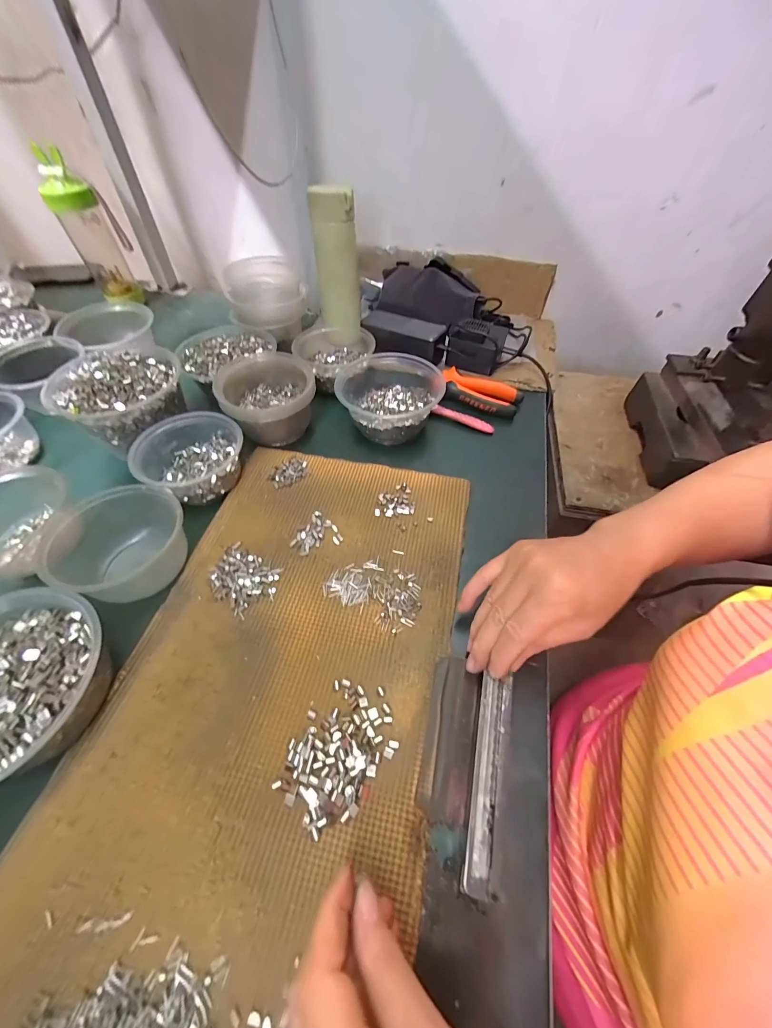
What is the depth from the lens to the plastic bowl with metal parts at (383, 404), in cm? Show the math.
Edges: (334, 390), (445, 390)
True size parallel to the image plane ≈ 15.1 cm
Size in pixels = 445 - 334 = 111 px
Focal length ≈ 360 px
Distance from the camera = focal length × true size / size in pixels = 360 × 15.1 / 111 = 49.0 cm
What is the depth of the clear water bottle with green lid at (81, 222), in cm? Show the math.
Edges: (34, 142), (137, 302)
True size parallel to the image plane ≈ 32.0 cm
Size in pixels = √((137 - 34)² + (302 - 142)²) = 190 px
Distance from the camera = focal length × true size / size in pixels = 360 × 32.0 / 190 = 60.6 cm
